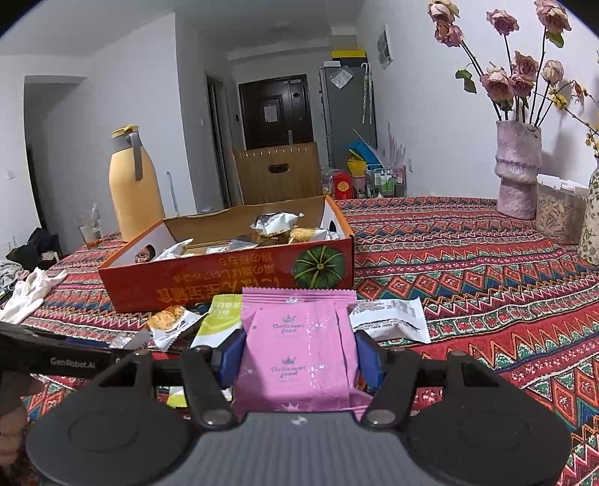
In camera coordinates, pixel (303, 185) has a depth of 1.25 m.
The actual distance between pixel (296, 34) and pixel (537, 295) is close to 4.67 m.
The estimated depth of pixel (537, 295) from the camera is 0.25 m.
Measured from the camera, pixel (296, 34) is 3.14 m away.
The camera sees pixel (189, 156) at a depth of 2.63 m.
The direct distance between pixel (239, 104) and pixel (115, 190) works out to 4.55 m.
